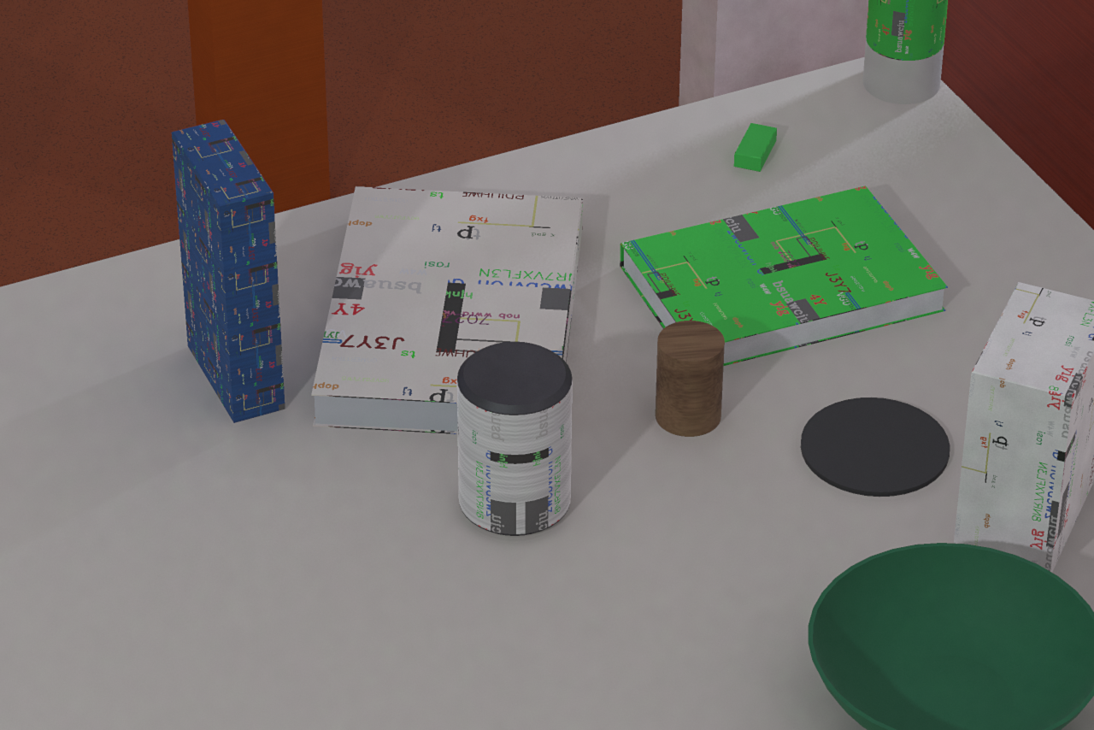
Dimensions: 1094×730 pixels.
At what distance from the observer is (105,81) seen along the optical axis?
4.135 meters

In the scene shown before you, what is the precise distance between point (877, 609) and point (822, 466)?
0.167m

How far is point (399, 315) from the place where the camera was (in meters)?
2.390

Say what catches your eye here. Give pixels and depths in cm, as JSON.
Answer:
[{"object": "bowl", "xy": [954, 641], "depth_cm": 216.5}]

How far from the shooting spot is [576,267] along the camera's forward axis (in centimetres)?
246.5

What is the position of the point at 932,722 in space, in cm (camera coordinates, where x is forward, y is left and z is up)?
(211.0, -23.6, -21.9)

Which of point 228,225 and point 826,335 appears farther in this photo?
point 826,335

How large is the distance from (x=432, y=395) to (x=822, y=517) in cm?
27.7

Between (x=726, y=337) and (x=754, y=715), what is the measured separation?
0.353 m

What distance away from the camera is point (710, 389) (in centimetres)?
231.2

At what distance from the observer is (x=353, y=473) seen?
230.0cm

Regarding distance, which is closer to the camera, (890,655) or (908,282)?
(890,655)

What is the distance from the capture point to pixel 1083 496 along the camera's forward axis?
226.8 centimetres

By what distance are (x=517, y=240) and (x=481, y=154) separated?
1568 millimetres

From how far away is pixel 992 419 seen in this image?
85.12 inches

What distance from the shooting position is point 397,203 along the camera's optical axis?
2495mm

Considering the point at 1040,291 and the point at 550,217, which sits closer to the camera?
the point at 1040,291

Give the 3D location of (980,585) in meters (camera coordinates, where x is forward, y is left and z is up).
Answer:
(2.169, -0.274, -0.139)
